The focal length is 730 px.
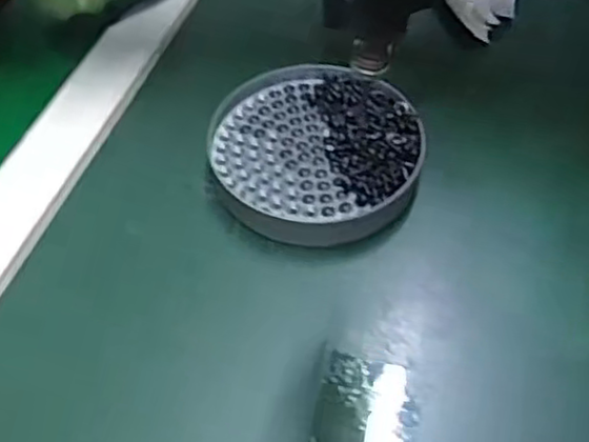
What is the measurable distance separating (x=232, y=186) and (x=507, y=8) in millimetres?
223

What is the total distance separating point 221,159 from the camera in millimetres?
396

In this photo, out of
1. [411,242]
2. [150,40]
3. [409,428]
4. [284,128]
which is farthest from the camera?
[150,40]

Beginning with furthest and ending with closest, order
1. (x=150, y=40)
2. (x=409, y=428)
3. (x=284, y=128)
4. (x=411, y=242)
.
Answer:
(x=150, y=40) → (x=284, y=128) → (x=411, y=242) → (x=409, y=428)

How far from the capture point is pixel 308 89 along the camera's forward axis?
42.5 centimetres

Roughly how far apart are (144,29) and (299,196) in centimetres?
17.5

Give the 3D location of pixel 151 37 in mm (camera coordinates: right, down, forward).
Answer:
(-91, -117, 469)

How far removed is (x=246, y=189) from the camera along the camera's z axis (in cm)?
38.2

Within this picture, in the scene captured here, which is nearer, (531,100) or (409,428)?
(409,428)

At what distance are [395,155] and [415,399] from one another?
127 mm

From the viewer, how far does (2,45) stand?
49.1 cm

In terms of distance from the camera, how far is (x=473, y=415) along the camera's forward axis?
1.041ft

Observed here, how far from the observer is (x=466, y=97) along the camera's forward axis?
0.445m

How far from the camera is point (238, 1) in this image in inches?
19.65

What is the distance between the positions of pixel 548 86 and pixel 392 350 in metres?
0.213

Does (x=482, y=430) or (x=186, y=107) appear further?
(x=186, y=107)

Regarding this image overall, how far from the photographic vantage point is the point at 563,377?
32.7 centimetres

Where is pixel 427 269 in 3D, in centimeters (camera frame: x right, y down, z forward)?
(6.5, 2.4, 35.9)

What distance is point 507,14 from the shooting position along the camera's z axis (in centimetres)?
47.1

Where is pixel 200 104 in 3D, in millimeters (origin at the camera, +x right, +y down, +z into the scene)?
(-56, -69, 439)

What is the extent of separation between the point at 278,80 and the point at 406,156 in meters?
0.095

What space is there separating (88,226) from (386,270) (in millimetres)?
156

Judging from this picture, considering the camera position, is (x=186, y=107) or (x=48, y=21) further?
(x=48, y=21)
